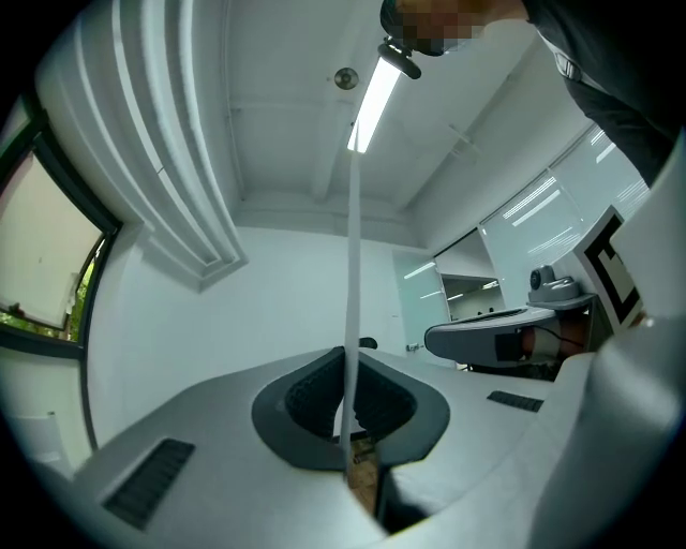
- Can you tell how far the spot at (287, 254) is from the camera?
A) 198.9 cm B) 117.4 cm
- A) 198.9 cm
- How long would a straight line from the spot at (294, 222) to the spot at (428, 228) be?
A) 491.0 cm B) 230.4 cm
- B) 230.4 cm
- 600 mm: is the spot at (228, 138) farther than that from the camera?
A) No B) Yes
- B) Yes
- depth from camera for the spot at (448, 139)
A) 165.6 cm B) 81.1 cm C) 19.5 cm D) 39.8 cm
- A) 165.6 cm
